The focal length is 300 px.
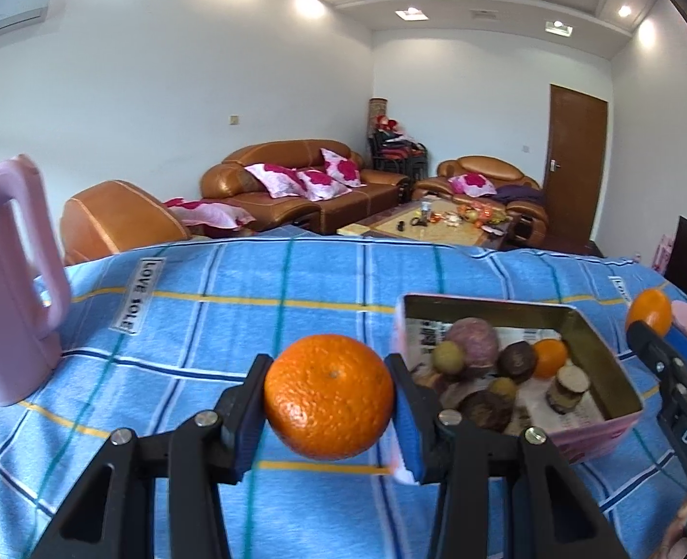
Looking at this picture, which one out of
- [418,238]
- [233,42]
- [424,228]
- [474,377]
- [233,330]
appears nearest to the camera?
[474,377]

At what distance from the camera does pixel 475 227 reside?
1646mm

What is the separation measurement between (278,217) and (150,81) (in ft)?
4.848

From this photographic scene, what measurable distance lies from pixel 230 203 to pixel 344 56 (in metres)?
2.775

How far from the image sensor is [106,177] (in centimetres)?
145.2

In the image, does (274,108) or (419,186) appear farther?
(419,186)

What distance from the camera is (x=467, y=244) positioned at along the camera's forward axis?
1.412 m

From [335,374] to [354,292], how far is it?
19.6 cm

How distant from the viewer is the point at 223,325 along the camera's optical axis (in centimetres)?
25.0

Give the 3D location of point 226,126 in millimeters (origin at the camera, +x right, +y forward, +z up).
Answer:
(-983, 2164, 1323)

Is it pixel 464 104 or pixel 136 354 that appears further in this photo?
pixel 464 104

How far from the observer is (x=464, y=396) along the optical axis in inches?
7.99

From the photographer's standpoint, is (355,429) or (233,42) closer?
(355,429)

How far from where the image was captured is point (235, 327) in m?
0.251

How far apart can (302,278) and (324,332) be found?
0.058 meters

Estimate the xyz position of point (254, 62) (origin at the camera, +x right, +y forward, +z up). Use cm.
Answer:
(-78.9, 212.9, 202.3)

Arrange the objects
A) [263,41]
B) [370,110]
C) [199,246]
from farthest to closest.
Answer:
[370,110], [263,41], [199,246]

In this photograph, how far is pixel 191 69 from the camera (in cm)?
167.0

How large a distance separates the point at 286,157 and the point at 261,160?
0.302 m

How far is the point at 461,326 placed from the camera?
21.4cm

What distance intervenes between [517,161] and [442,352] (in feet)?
13.426

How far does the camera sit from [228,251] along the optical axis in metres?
0.296

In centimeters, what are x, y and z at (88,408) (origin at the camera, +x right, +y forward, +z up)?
(-20.2, 15.3, -10.2)
